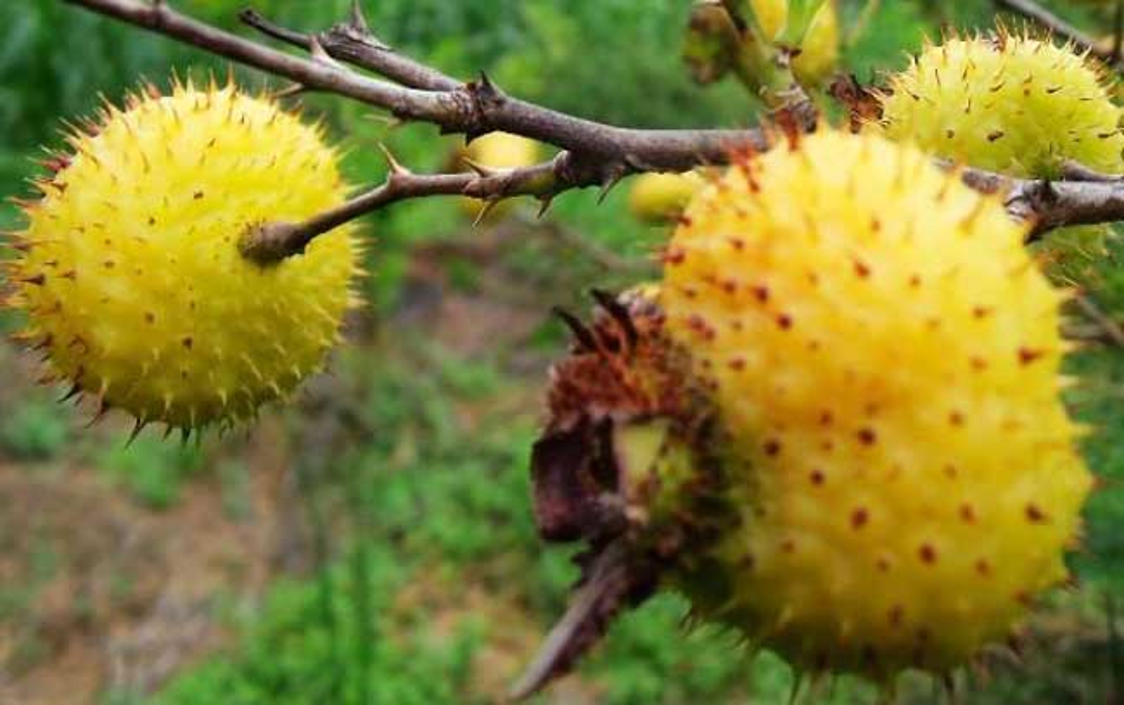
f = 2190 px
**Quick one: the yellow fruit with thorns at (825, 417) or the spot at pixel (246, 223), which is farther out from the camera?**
The spot at pixel (246, 223)

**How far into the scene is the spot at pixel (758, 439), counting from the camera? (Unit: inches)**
5.9 in

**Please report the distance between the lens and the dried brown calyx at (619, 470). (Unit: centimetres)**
14.9 cm

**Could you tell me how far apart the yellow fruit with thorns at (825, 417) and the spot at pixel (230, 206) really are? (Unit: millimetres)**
70 mm

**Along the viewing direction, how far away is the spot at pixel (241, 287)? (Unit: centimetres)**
19.3 cm

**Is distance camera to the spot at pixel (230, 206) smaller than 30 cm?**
Yes

